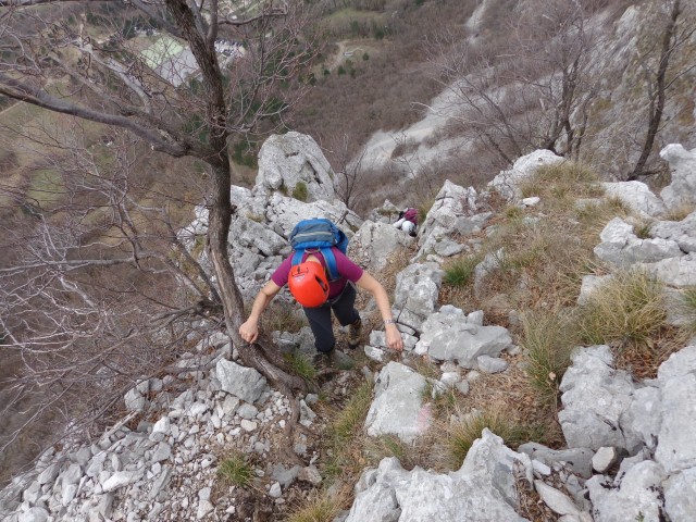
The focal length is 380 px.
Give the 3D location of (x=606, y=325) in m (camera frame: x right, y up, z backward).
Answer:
(1.86, -0.47, -2.73)

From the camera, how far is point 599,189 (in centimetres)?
546

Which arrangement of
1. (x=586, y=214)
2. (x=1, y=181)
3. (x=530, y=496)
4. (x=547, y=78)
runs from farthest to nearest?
(x=547, y=78)
(x=586, y=214)
(x=1, y=181)
(x=530, y=496)

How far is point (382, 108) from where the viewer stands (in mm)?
45562

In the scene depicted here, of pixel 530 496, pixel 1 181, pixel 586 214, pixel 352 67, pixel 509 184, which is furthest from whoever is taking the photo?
pixel 352 67

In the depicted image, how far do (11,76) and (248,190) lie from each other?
25.4ft

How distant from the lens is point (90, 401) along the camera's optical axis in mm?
4062

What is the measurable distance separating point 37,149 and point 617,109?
725 inches

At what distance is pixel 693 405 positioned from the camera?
1.86 metres

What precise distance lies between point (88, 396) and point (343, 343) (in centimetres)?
299

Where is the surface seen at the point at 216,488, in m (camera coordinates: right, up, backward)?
(-1.14, -1.98, -3.29)

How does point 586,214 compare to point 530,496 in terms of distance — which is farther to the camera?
point 586,214

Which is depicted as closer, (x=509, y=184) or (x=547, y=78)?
(x=509, y=184)

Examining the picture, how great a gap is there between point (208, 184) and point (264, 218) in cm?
307

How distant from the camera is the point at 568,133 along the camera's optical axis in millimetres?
10086

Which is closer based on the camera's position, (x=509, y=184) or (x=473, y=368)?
(x=473, y=368)

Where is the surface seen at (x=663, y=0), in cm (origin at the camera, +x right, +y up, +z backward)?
(859, 709, -1029)

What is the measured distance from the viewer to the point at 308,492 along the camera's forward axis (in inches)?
127

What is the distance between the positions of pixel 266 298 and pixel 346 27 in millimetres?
68601

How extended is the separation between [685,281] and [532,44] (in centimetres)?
943

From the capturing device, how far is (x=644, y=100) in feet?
45.9

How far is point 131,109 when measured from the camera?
8.81 feet

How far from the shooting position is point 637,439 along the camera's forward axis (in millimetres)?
2111
